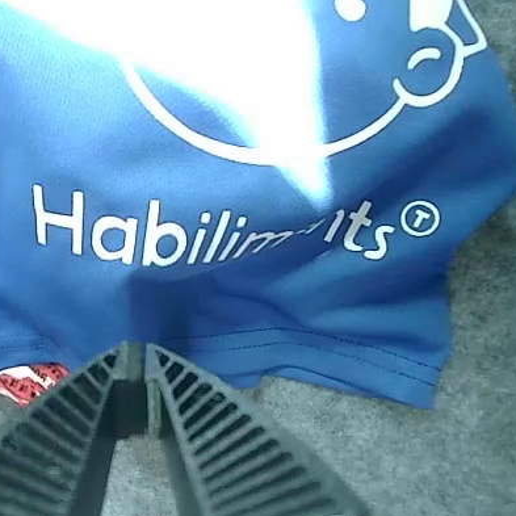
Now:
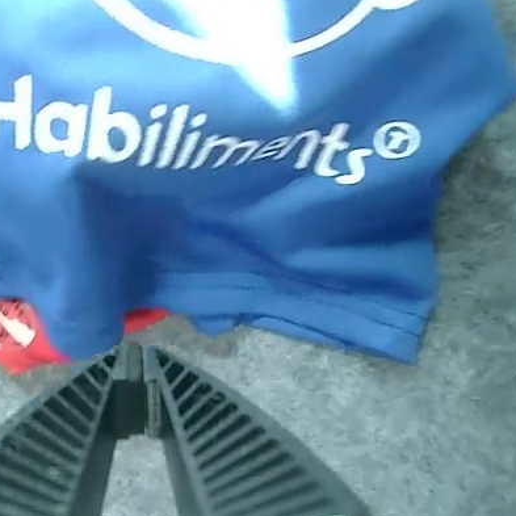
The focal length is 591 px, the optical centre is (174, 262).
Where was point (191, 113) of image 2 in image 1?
[233, 217]
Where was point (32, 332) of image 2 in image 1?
hidden
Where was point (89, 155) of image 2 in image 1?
[144, 261]
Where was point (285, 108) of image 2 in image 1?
[319, 201]
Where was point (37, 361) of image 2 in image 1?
hidden
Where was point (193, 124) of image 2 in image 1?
[236, 225]
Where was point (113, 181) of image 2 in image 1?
[161, 279]
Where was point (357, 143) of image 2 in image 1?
[381, 220]
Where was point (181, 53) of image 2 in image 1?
[225, 161]
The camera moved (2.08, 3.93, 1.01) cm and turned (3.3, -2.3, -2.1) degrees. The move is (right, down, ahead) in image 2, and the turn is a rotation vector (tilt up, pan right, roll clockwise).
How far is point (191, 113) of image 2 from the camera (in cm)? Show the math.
In image 1: (233, 217)
Lens distortion: small
Without the rotation = (233, 217) rotated by (-3.3, 2.3, 2.1) degrees = (258, 254)
Parallax in y = 254 - 113 = 141 px
Pixels from centre = 254 - 262 = -8 px
Depth = (focal length × move down - pixels from centre × move ahead) / parallax = (591 × 3.93 - (-8) × 1.01) / 141 = (2322.63 - (-8.08)) / 141 = 2330.71 / 141 = 16.5 cm
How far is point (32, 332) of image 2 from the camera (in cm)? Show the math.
In image 1: hidden, so can't triangulate
Depth by eye ≈ 23.8 cm
